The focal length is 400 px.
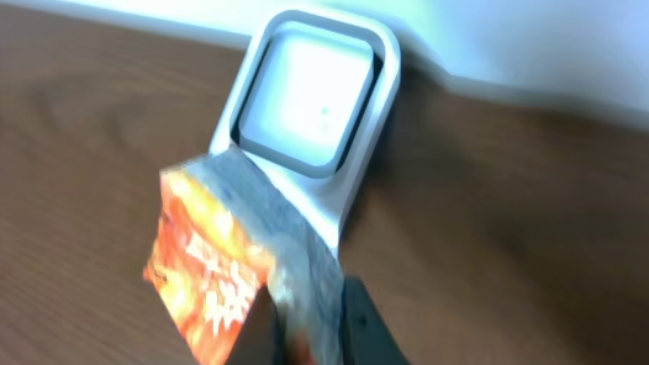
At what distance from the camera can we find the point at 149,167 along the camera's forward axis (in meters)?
0.294

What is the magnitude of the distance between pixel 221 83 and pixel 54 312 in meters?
0.203

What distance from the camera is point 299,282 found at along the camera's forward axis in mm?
89

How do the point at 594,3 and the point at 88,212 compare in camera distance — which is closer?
the point at 594,3

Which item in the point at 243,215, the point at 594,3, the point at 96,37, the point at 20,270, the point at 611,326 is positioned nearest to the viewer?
the point at 243,215

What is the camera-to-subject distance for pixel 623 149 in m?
0.262

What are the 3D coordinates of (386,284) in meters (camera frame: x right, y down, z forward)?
(0.038, 0.062, 0.249)

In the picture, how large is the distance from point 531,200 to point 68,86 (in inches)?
14.62

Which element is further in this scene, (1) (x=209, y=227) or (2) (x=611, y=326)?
(2) (x=611, y=326)

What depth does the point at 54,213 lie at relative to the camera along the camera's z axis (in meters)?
0.290

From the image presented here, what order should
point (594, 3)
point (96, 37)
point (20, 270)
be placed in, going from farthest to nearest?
point (96, 37) > point (20, 270) > point (594, 3)

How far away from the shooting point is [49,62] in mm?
344

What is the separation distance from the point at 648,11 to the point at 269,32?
0.191m

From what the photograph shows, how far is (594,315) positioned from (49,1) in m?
0.510

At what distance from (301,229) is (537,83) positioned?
23.9 centimetres

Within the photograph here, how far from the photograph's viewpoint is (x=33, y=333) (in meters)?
0.261

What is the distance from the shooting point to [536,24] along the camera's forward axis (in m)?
0.229

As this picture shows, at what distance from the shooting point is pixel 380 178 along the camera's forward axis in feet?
0.895

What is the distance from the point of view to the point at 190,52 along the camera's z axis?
1.078 ft

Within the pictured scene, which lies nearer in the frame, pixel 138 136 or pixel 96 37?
pixel 138 136

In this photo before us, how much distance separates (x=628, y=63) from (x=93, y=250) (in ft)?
1.177

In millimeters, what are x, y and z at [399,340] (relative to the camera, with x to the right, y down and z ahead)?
(43, 92, 238)

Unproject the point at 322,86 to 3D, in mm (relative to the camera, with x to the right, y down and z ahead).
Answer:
(-1, -50, 207)
